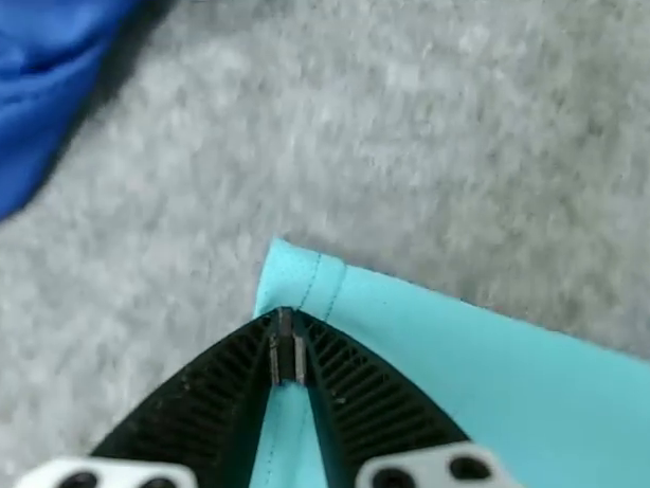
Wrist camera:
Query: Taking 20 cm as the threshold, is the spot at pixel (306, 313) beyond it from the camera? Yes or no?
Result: No.
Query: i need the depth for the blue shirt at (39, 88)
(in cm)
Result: 9.7
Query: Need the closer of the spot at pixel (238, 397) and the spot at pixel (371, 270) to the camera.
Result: spot at pixel (238, 397)
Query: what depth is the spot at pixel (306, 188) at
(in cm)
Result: 11.8
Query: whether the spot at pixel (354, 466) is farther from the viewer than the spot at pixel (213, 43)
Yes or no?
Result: No.
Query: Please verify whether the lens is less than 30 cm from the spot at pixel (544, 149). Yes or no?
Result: Yes.
